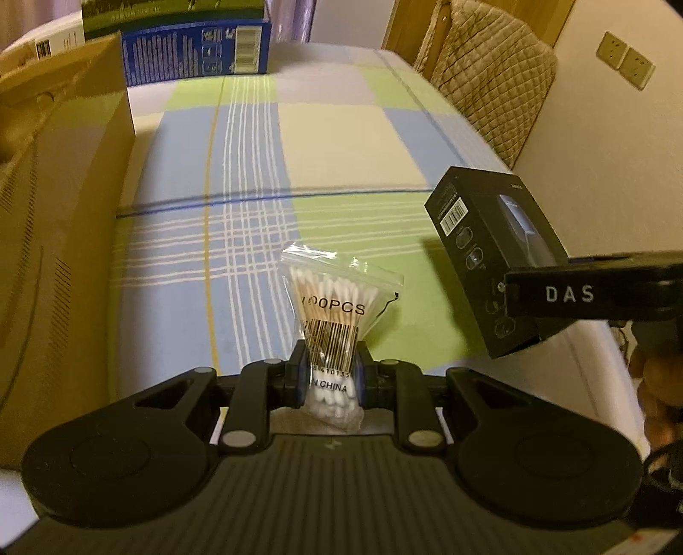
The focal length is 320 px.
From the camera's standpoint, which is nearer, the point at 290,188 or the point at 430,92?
the point at 290,188

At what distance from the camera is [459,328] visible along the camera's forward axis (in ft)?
0.76

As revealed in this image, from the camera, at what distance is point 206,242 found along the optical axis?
0.774 feet

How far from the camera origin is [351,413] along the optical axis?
119 mm

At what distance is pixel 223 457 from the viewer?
0.06 meters

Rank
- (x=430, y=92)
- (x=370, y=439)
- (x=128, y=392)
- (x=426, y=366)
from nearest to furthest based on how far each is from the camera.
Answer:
(x=370, y=439)
(x=128, y=392)
(x=426, y=366)
(x=430, y=92)

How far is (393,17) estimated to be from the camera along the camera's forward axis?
0.52 meters

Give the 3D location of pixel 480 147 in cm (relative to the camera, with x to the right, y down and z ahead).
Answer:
(21.2, -18.1, 40.4)

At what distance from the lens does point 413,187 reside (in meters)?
0.32

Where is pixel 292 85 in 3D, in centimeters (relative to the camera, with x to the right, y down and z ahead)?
(-6.1, -27.2, 40.3)

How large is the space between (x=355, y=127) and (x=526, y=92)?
646 mm

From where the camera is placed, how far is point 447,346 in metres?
0.22

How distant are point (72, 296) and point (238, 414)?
0.469 feet

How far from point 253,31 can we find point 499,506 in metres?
0.51

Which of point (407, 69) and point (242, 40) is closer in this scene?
point (242, 40)

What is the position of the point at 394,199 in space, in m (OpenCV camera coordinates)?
(0.058, -0.071, 0.301)

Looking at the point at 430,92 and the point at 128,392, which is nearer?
the point at 128,392

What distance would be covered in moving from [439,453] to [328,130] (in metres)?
0.36

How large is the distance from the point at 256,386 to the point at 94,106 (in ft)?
0.76

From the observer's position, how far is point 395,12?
50.4 centimetres

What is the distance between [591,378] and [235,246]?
34.8 cm

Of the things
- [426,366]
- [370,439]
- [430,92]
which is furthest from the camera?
[430,92]

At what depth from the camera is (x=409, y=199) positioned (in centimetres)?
30.5
